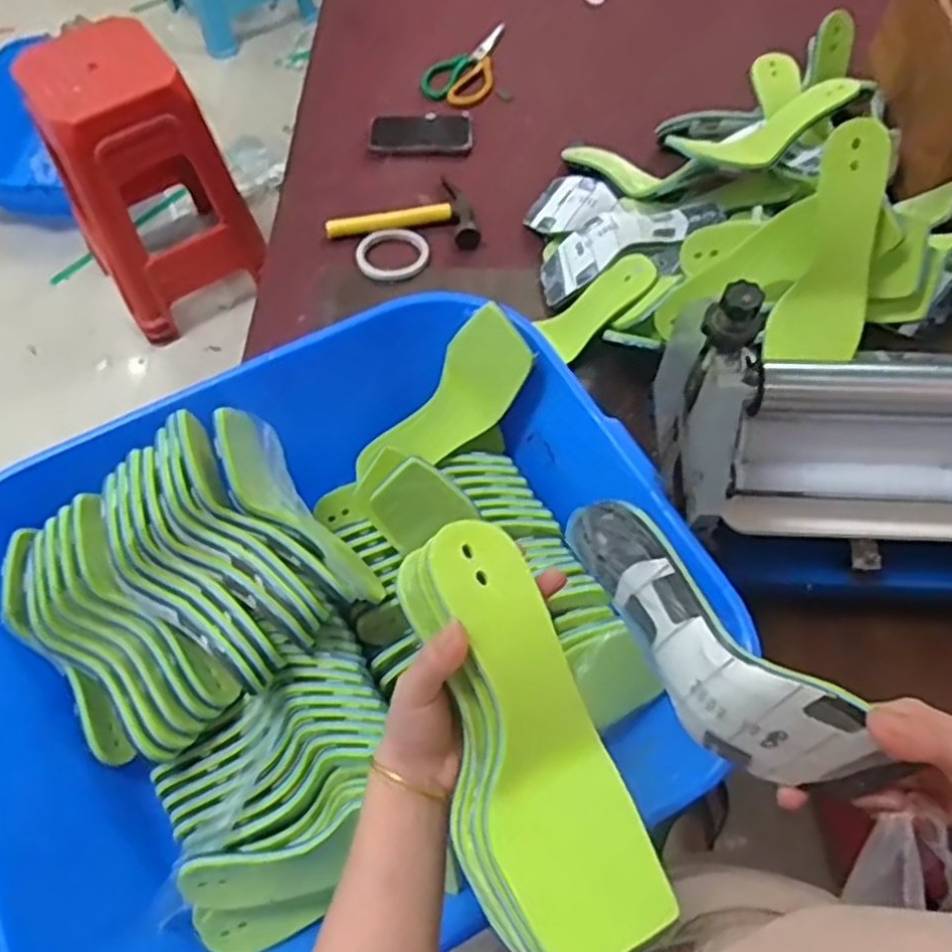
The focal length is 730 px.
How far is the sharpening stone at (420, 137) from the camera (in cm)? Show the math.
Edge pixels: (369, 134), (473, 134)
True size across the line of sight ≈ 15.3 cm
Apparent size = 473 - 369 = 104 px
Depth = focal length * true size / apparent size = 730 * 15.3 / 104 = 107.4 cm
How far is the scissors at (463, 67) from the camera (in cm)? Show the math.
Edge pixels: (420, 84), (505, 32)
True size across the line of sight ≈ 15.6 cm
Apparent size = sqrt((505 - 420)^2 + (84 - 32)^2) = 100 px
Depth = focal length * true size / apparent size = 730 * 15.6 / 100 = 113.9 cm
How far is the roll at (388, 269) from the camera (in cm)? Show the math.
Edge pixels: (354, 256), (430, 256)
True size across the line of sight ≈ 10.2 cm
Apparent size = 430 - 354 = 76 px
Depth = focal length * true size / apparent size = 730 * 10.2 / 76 = 98.0 cm
